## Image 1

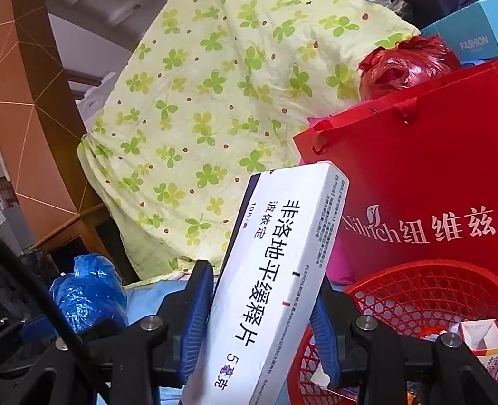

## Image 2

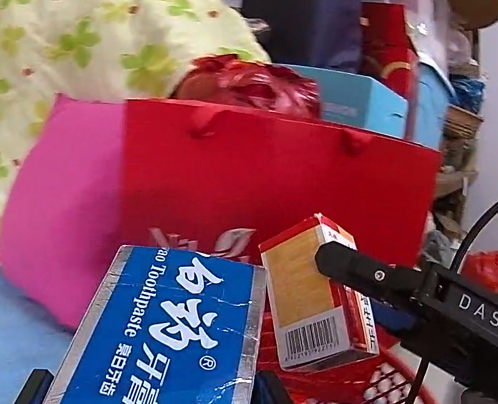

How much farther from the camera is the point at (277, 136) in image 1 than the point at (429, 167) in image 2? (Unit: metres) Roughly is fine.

0.71m

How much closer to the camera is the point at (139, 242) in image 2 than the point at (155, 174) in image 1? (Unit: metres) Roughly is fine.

0.82m

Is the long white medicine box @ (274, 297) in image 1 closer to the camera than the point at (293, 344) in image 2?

yes

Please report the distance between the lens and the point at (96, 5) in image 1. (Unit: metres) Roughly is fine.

2.36m

